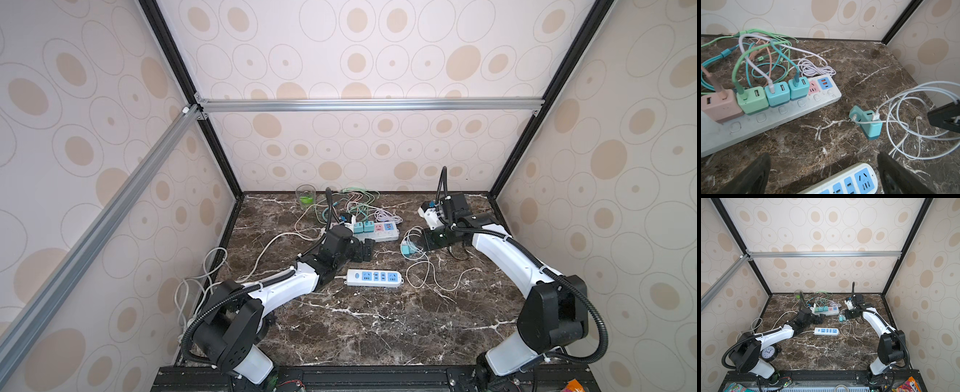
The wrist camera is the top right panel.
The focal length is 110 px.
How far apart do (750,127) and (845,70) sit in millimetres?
325

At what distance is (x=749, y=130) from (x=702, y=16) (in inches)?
13.39

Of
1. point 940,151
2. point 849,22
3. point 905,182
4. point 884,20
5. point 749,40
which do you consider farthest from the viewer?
point 884,20

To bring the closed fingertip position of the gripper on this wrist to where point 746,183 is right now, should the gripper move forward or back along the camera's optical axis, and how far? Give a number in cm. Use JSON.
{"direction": "back", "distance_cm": 3.3}

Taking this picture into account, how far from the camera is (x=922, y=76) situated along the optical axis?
56.9cm

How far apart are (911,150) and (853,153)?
0.622 ft

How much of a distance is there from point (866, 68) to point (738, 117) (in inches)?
16.83

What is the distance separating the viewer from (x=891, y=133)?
1.090ft

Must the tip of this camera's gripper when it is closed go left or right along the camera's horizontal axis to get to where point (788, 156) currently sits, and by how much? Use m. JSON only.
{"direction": "left", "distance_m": 0.078}

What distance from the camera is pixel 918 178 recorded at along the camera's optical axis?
0.961 feet

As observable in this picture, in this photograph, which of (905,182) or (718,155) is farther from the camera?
(718,155)

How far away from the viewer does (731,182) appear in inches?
2.34

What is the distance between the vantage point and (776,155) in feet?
0.68

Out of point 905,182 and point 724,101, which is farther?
point 724,101

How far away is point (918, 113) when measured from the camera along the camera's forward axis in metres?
0.42

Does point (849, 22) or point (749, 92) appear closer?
point (749, 92)

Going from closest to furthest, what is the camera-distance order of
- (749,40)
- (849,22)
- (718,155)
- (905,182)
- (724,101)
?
(905,182)
(724,101)
(718,155)
(749,40)
(849,22)

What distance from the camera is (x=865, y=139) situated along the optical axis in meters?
0.29

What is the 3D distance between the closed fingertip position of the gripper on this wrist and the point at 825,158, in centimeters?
16.0

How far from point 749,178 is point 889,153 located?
32.3 centimetres

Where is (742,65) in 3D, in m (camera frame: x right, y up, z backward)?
(-0.232, 0.078, -0.271)

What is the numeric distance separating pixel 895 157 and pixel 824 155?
0.647 feet

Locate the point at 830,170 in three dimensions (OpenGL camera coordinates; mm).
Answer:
(-2, -145, -229)

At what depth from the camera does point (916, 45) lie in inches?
22.28

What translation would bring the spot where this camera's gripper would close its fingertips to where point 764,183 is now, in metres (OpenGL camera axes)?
(-0.046, -0.013, 0.013)

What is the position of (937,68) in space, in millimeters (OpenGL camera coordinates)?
(477, 119, -516)

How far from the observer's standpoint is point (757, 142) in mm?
206
